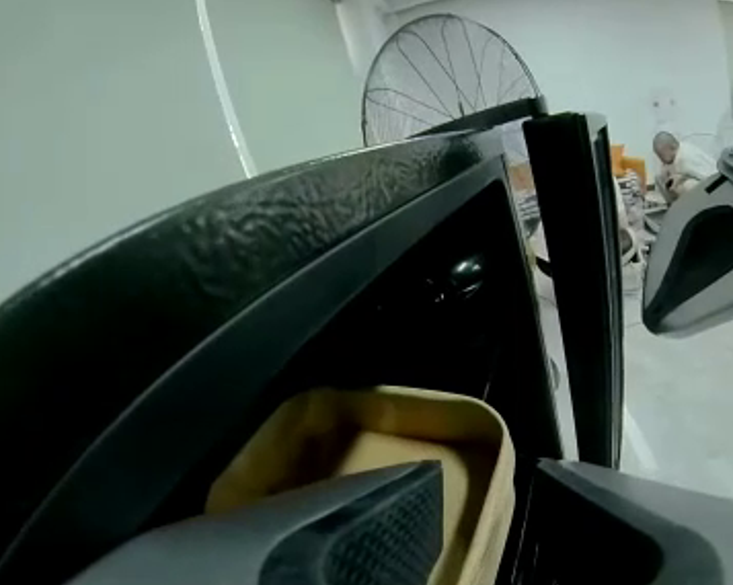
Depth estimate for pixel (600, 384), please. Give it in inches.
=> Approximately 9.9 inches.
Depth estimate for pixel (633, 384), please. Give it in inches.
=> Approximately 36.6 inches.
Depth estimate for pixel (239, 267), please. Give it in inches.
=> Approximately 2.4 inches.
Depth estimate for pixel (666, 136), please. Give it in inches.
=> Approximately 63.1 inches.
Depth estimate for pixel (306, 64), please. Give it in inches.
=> Approximately 70.2 inches.
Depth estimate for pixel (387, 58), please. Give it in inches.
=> Approximately 33.1 inches.
